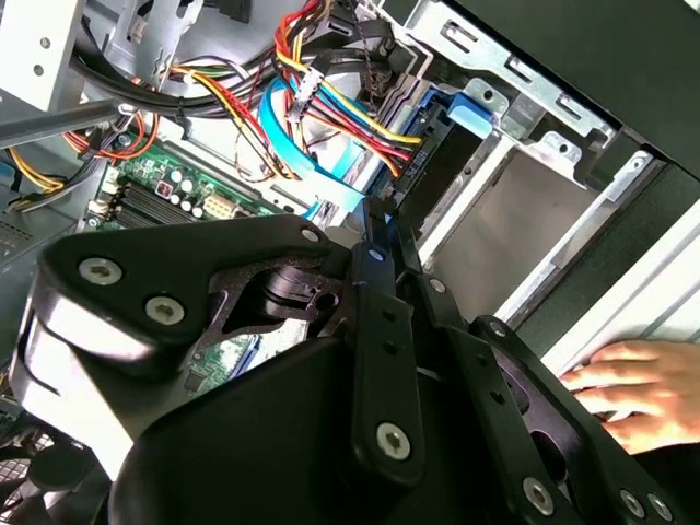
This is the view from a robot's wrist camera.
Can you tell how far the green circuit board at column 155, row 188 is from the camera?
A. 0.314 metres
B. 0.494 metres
A.
